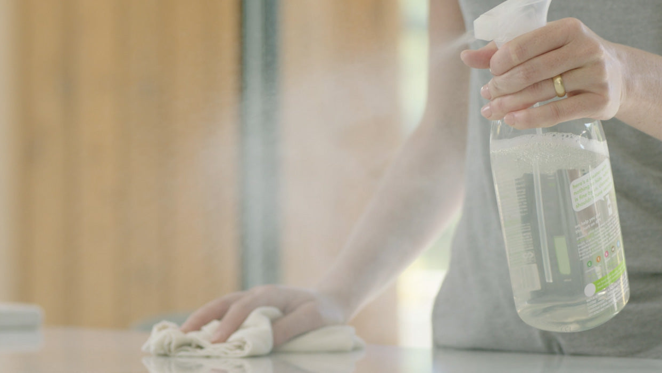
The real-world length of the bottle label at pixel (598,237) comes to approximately 0.114 m.
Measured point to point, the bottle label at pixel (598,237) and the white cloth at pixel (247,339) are 0.328 m apart.
